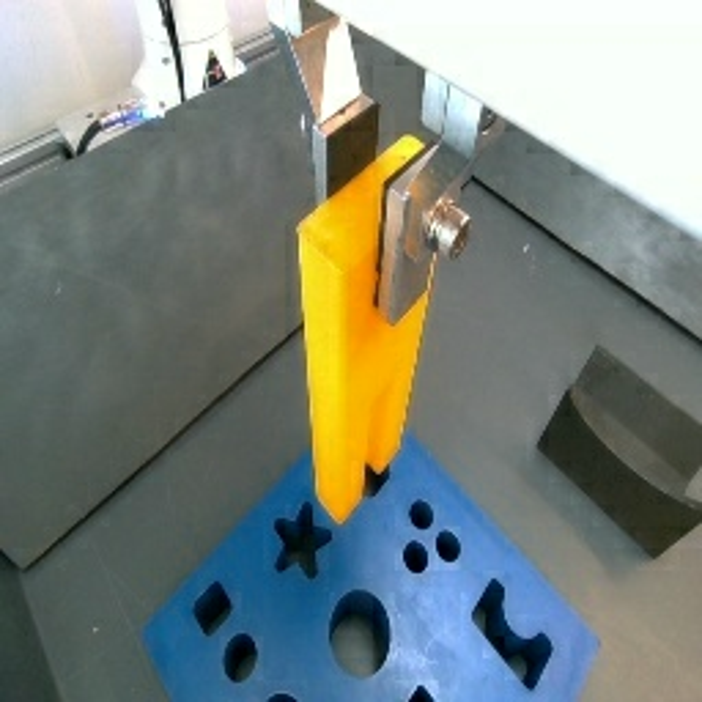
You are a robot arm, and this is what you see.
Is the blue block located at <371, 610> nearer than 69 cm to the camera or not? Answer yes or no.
yes
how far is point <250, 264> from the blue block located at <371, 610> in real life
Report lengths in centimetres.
27.8
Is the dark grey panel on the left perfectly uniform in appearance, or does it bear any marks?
It is not perfectly uniform, as it shows faint smudges and cloudy patches.
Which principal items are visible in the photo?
Metal gripper jaws, a yellow piece, a blue board with cut-outs, a dark curved block, grey panels, and white equipment
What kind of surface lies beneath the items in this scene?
A flat, dark grey surface
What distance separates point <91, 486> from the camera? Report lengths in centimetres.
37.8
